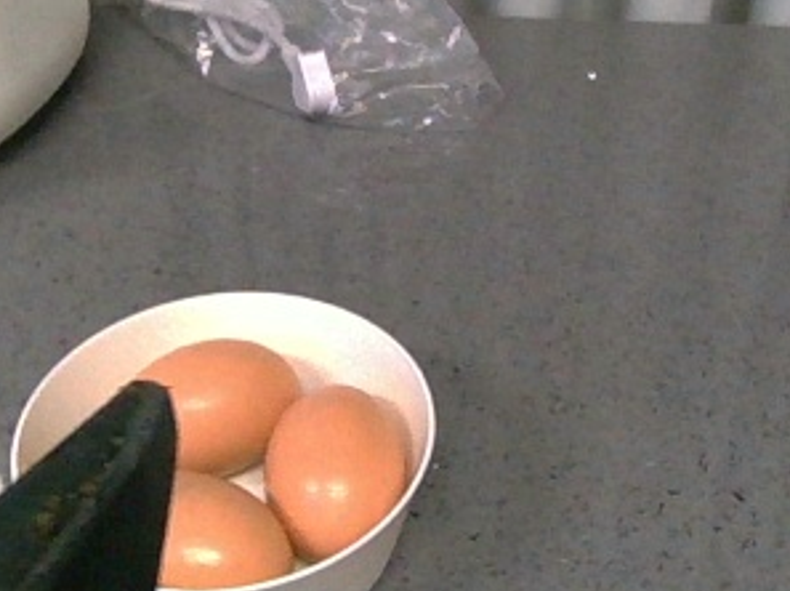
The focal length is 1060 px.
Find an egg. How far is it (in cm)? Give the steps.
Pixel: (232, 384)
Edges: (205, 340), (254, 464)
Span in pixels = √((254 - 205)² + (464 - 340)²) = 133 px
True span ≈ 4.2 cm
Depth = focal length × true span / span in pixels = 1060 × 4.2 / 133 = 33.5 cm
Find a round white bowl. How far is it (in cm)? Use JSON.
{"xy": [333, 344], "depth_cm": 34.9}
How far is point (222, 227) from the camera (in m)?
0.48
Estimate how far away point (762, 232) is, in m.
0.48
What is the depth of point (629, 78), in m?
0.62
